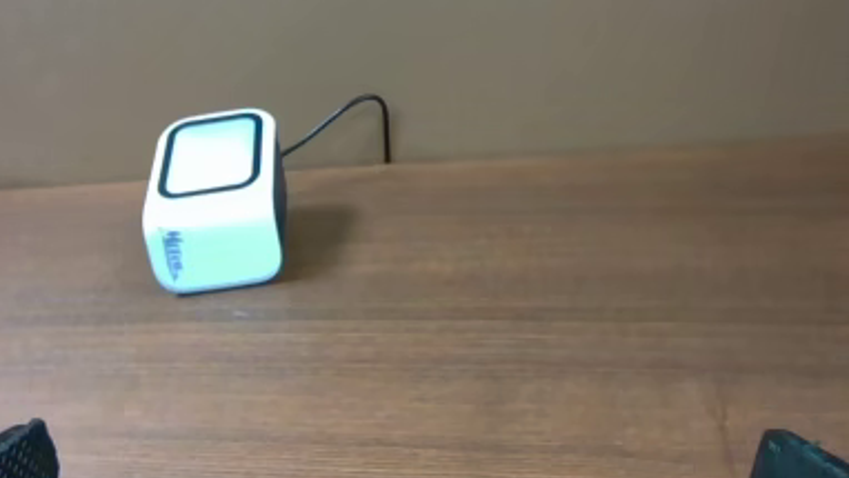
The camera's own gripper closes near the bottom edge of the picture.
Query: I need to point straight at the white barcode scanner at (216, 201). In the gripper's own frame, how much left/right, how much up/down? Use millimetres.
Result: 125 mm left and 129 mm down
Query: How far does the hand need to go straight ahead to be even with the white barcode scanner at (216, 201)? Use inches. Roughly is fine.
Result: 14 in
